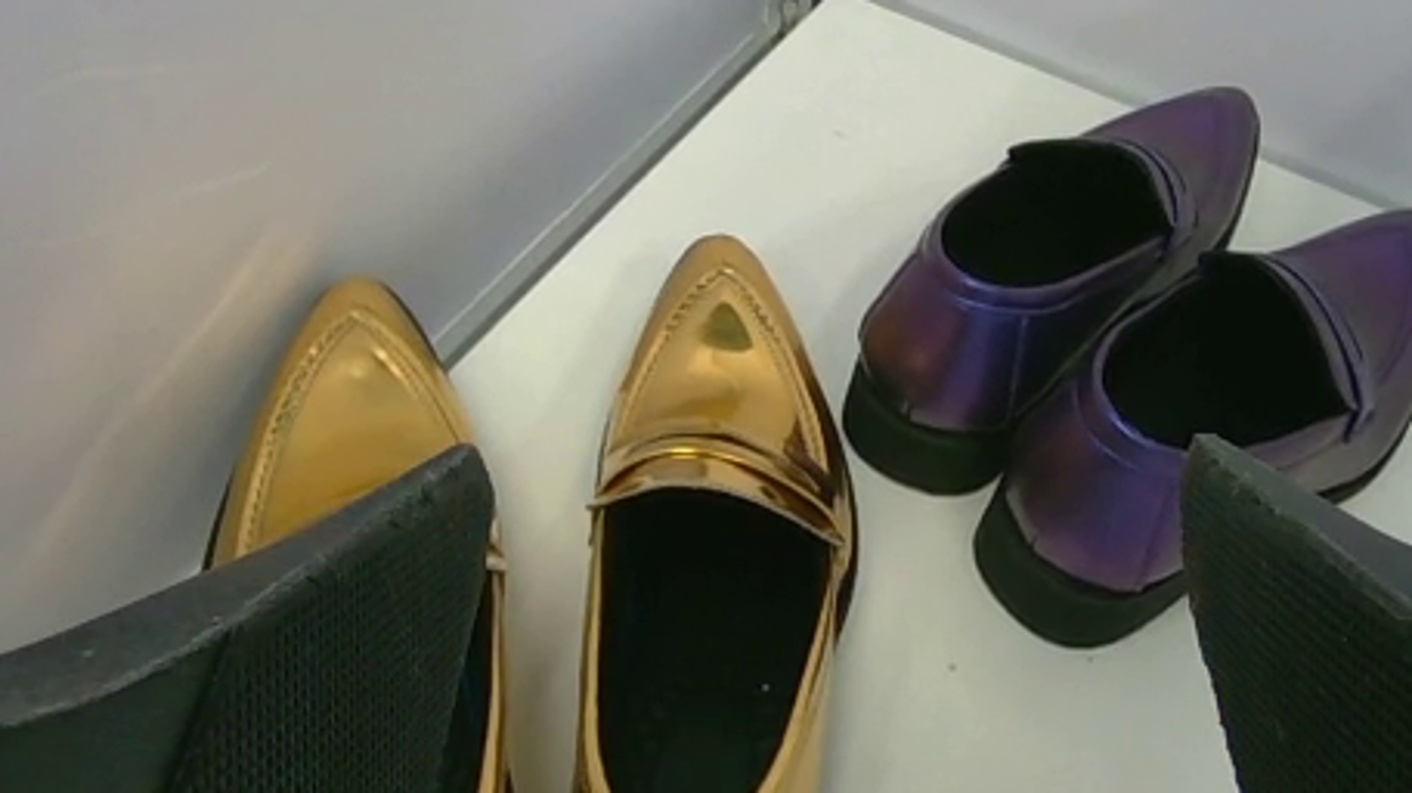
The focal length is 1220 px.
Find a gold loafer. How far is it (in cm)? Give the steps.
Position in the image: (719, 574)
Endpoints: (586, 630), (833, 651)
Size in the image = √((833 − 586)² + (651 − 630)²) = 248 px
Real size ≈ 7.1 cm
Depth = focal length × real size / size in the image = 1220 × 7.1 / 248 = 34.9 cm
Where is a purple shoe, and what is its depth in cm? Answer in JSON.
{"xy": [1100, 218], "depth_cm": 49.8}
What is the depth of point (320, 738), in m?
0.101
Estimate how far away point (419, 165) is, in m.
0.496
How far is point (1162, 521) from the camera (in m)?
0.407
